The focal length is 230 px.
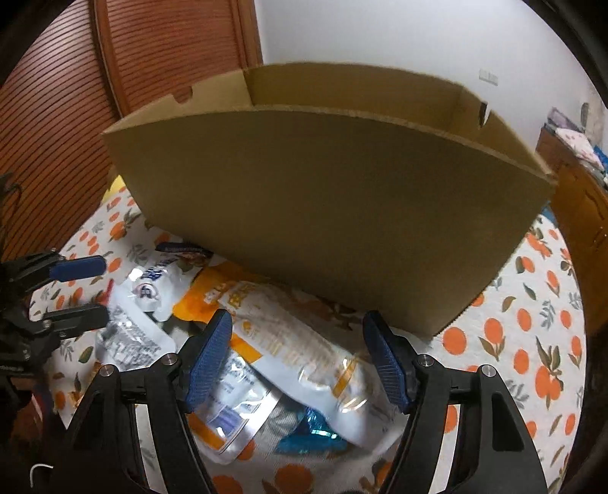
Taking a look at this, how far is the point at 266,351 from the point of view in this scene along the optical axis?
11.0 centimetres

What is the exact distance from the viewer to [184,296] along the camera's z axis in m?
0.15

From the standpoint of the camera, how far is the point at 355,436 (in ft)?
0.27

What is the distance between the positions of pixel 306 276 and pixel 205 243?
0.314 feet

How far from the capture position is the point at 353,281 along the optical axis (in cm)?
12.2

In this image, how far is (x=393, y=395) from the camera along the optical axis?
7.0 cm

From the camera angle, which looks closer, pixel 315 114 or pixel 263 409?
pixel 315 114

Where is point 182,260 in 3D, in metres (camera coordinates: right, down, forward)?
(-0.098, 0.007, 0.183)

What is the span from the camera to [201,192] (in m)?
0.12

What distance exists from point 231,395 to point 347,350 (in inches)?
2.79

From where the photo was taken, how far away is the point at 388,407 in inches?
3.49

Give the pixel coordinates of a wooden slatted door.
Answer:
[160,49]

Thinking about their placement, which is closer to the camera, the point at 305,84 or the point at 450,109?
the point at 450,109

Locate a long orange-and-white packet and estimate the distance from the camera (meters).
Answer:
[296, 342], 0.110 meters

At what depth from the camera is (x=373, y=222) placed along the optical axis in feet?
0.28

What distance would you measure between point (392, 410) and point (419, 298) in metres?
0.06

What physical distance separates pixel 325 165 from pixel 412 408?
0.09 metres

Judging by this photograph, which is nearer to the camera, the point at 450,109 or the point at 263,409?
the point at 263,409

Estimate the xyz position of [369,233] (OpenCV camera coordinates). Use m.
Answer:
(0.029, -0.008, 0.090)

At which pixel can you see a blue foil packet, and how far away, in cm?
(312,437), 8.7 cm
